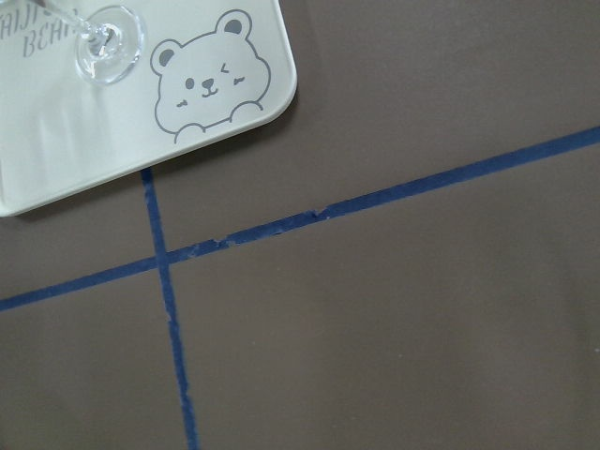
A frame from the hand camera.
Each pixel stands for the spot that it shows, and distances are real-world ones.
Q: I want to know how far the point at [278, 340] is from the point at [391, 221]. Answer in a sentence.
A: The point at [278, 340] and the point at [391, 221] are 11.8 centimetres apart.
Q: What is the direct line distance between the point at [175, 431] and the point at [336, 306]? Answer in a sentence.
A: distance from the point at [175, 431] to the point at [336, 306] is roughly 15.9 centimetres
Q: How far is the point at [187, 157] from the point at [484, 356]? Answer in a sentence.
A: The point at [187, 157] and the point at [484, 356] sit about 26.1 centimetres from each other.
